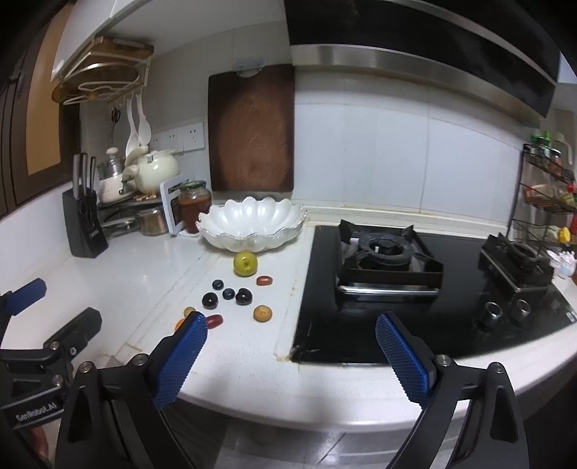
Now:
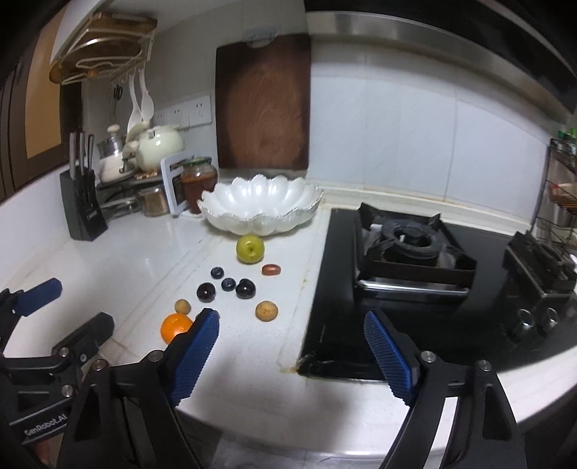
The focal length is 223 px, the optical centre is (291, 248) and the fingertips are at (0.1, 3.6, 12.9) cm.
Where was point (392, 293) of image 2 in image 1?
[370, 296]
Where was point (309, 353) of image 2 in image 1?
[299, 344]
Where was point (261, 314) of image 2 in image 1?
[258, 315]
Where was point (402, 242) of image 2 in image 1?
[377, 253]
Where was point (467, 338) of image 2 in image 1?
[439, 330]
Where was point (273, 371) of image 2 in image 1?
[271, 360]
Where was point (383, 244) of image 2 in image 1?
[358, 254]
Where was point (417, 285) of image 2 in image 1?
[392, 287]
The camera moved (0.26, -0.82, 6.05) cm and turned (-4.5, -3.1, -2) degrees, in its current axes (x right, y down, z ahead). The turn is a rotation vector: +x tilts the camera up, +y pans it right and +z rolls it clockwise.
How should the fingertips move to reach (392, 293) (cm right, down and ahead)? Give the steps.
In image 1: (370, 296)
Lens distortion: too large to triangulate
Estimated depth ≈ 29.9 cm
Right of the camera ≈ 14.8 cm
Down from the camera ≈ 6.7 cm
Offset = (right, down, depth) - fingertips = (14.8, 6.7, 29.9) - (0.1, 3.6, 12.9) = (14.7, 3.1, 17.0) cm
Between the fingers? no
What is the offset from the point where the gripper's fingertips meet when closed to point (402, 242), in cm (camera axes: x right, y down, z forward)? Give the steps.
In image 1: (377, 253)
Lens distortion: too large to triangulate
Estimated depth ≈ 32.7 cm
Right of the camera ≈ 17.9 cm
Down from the camera ≈ -0.8 cm
Offset = (right, down, depth) - fingertips = (17.9, -0.8, 32.7) - (0.1, 3.6, 12.9) = (17.8, -4.4, 19.8) cm
Between the fingers? no
